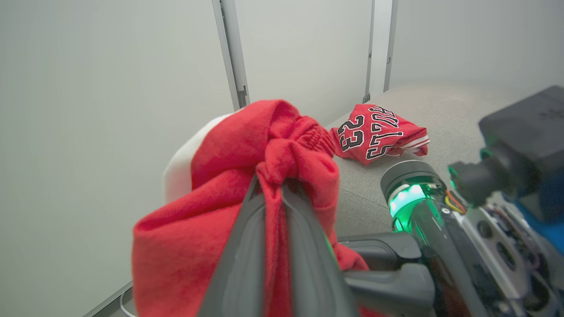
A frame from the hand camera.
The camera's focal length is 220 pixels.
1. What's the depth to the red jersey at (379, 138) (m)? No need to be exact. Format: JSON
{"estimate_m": 0.44}
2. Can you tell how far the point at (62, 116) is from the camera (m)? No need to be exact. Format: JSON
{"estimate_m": 0.42}
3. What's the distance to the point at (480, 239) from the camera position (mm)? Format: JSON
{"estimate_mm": 91}
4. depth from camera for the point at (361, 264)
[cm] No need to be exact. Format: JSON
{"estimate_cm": 11}
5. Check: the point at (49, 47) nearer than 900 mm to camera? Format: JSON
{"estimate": true}
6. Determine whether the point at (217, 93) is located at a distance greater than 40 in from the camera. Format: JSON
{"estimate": false}
